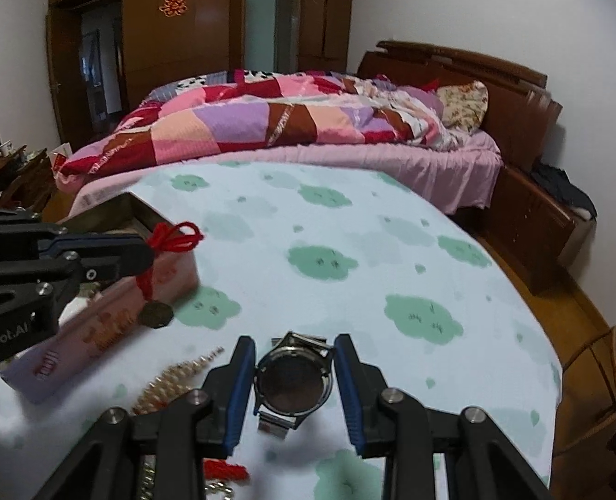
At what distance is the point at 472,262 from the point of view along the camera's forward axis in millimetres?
271

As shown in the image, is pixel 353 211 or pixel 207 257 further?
pixel 353 211

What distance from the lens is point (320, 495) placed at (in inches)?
4.39

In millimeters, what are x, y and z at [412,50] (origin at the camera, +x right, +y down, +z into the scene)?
(887, -1682, 1809)

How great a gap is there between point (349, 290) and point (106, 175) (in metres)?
0.878

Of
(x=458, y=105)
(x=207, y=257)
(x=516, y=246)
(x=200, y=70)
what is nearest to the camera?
(x=207, y=257)

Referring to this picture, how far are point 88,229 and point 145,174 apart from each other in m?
0.593

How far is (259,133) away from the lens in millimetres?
871

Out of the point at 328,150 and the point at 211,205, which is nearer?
the point at 211,205

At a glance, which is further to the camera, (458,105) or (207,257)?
(458,105)

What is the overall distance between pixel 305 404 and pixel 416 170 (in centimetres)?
110.8

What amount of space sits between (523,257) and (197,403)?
154.5 centimetres

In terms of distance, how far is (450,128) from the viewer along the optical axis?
1.297 m

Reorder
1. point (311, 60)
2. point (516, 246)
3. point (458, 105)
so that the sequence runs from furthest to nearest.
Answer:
1. point (311, 60)
2. point (458, 105)
3. point (516, 246)

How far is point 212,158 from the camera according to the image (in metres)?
0.819

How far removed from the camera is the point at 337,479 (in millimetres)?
120

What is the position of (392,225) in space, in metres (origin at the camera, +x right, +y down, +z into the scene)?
(0.097, -0.029, 0.313)

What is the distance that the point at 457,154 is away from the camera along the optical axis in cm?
114.7

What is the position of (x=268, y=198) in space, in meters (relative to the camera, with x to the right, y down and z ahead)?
(-0.048, -0.065, 0.345)

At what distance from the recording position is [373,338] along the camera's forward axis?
0.201 meters

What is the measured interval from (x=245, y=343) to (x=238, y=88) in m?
1.211

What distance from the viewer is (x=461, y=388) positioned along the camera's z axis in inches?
6.45

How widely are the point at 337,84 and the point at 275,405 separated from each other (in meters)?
1.527
